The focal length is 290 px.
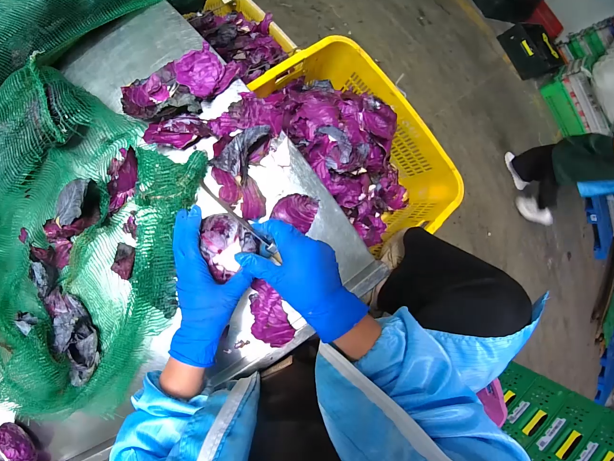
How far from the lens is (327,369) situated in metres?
0.302

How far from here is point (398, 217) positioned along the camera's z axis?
0.952 meters

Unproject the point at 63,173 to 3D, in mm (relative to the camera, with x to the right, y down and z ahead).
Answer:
(-436, -113, 388)

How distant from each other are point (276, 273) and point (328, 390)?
0.142 meters

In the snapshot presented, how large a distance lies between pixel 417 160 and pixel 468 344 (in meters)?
0.680

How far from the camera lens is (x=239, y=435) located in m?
0.212

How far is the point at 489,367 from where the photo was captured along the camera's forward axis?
279mm

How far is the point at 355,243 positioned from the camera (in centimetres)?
47.5

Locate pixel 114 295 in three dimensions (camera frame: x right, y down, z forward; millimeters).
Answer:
(-304, 100, 383)

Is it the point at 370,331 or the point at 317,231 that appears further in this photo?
the point at 317,231

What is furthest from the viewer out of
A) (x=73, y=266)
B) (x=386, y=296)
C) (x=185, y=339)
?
(x=386, y=296)

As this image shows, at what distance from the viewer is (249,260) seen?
33.5 centimetres

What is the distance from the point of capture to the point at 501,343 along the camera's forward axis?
0.264 m

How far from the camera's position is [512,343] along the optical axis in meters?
0.262

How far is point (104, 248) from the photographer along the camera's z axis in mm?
392

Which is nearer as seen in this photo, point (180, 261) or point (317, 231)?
point (180, 261)

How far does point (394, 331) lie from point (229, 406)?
20.0cm

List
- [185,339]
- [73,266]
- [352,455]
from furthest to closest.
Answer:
1. [73,266]
2. [185,339]
3. [352,455]

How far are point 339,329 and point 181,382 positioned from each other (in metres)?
0.200

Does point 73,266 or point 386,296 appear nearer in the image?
point 73,266

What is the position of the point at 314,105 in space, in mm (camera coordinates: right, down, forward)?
(22, -303, 667)

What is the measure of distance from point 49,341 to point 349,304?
48.9 centimetres

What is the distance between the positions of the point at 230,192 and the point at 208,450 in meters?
0.340
